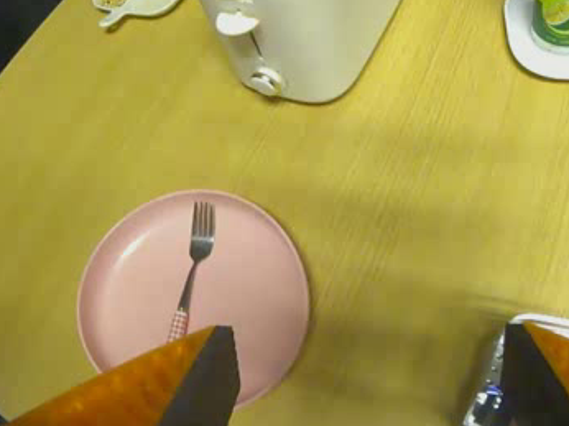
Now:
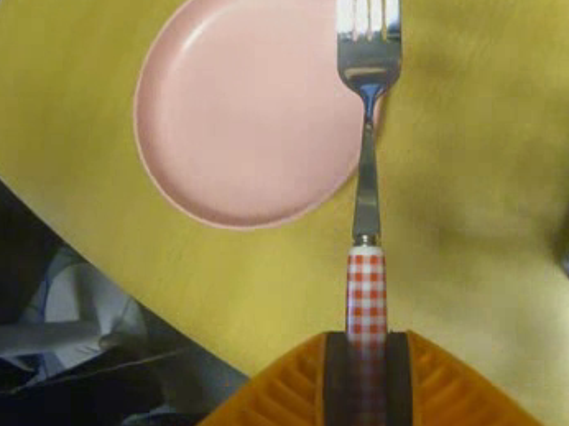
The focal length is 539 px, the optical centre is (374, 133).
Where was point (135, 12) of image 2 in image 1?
[62, 217]
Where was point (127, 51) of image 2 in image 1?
[55, 254]
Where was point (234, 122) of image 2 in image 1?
[157, 330]
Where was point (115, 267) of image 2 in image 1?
out of view
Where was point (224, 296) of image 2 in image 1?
out of view
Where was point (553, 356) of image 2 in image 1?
out of view
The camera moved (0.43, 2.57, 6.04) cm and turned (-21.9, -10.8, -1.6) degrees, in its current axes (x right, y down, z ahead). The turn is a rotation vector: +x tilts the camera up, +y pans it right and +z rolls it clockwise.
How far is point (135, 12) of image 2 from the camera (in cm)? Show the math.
In image 1: (62, 217)
Lens distortion: too large to triangulate
Estimated depth ≈ 44.2 cm
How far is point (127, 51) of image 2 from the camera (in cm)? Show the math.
In image 1: (55, 254)
Lens distortion: too large to triangulate
Estimated depth ≈ 43.3 cm
